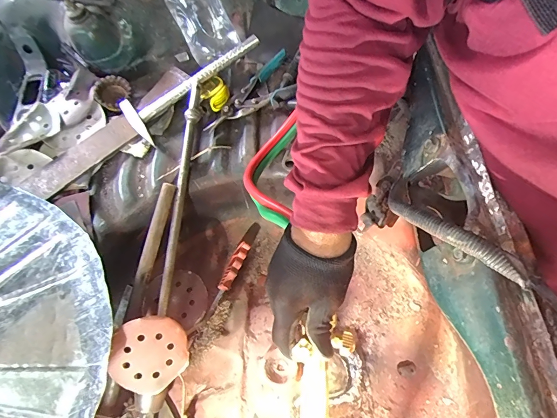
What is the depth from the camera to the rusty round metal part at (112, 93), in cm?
68.4
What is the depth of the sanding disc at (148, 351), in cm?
52.7
